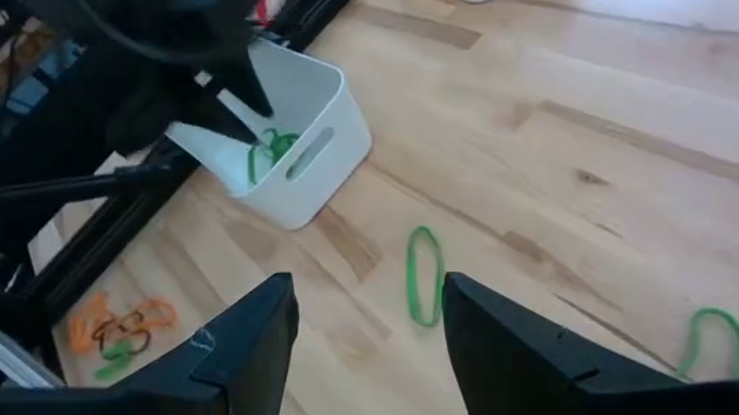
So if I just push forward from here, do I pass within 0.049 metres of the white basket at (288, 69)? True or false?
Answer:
False
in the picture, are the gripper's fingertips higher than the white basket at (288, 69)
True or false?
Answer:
False.
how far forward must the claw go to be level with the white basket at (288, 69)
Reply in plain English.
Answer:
0.377 metres ahead.
